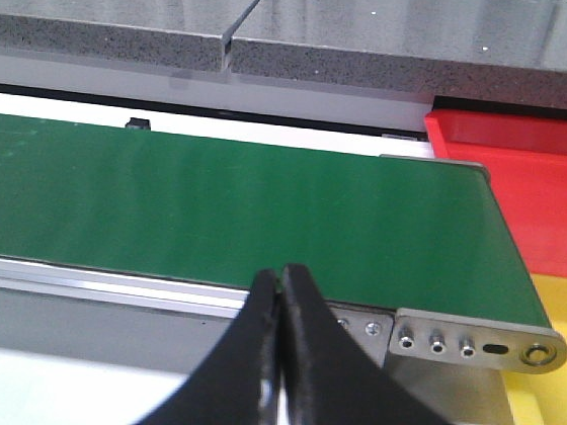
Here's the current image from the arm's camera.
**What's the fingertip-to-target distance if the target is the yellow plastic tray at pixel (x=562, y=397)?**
24.8cm

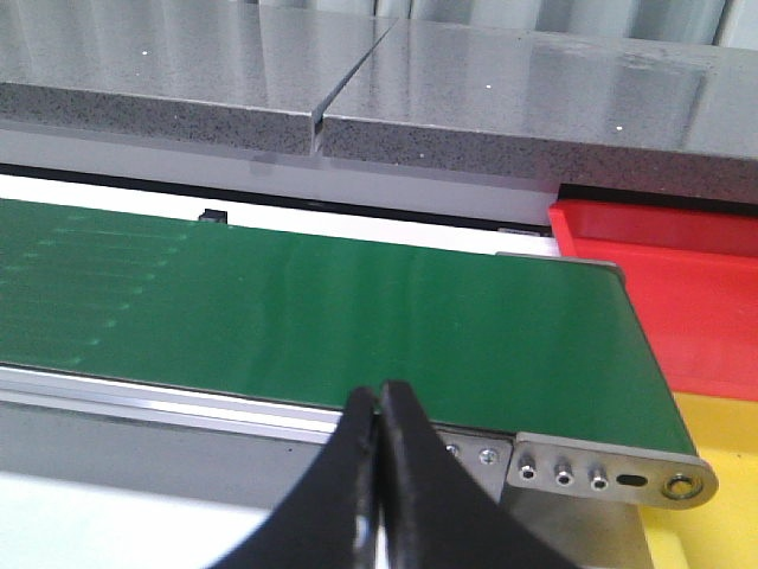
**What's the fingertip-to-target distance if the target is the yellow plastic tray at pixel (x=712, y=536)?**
24.9cm

